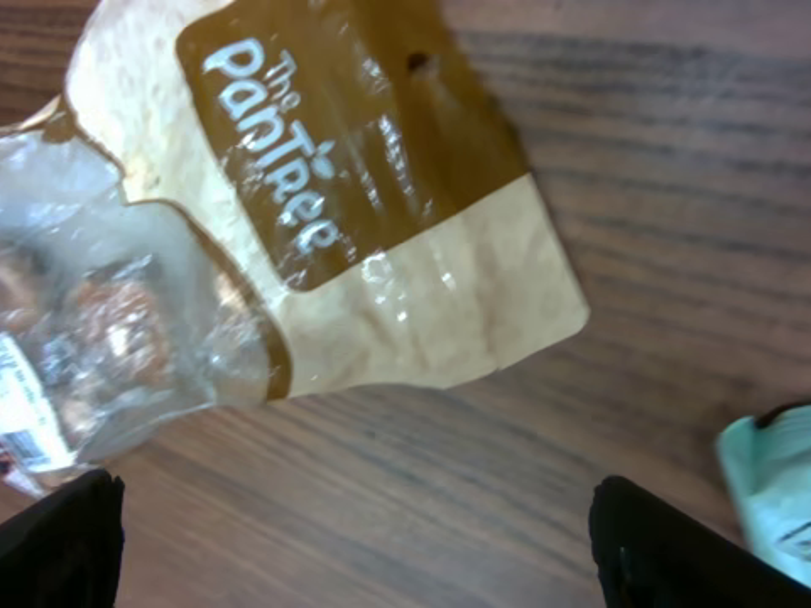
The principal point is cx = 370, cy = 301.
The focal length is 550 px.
Q1. With x right, y down, z forward as the camera axes, give the position of the packet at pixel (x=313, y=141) relative to the gripper's fingertips in cm.
A1. (-1.4, -7.4, 4.0)

Q2. Express the barcode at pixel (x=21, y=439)'s location in a fingertip-centered frame whose axes match the camera (x right, y down, z forward). Units: cm.
A2. (-11.7, 1.2, 8.8)

